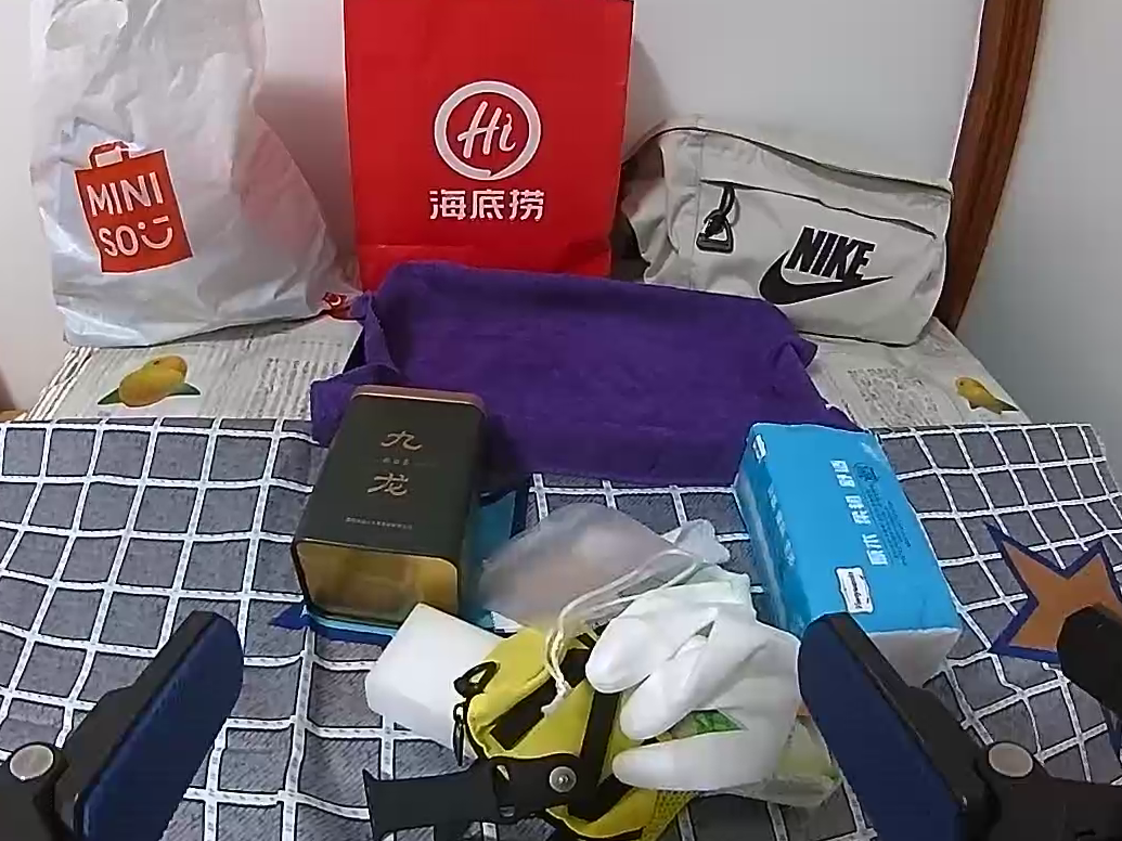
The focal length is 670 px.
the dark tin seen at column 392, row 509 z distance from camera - 30.5 centimeters
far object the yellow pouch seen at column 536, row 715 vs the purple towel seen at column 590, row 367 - The purple towel
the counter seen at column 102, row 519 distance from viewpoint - 35.3 centimeters
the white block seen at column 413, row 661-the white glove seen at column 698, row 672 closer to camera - The white glove
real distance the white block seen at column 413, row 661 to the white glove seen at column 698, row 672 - 12.4 centimeters
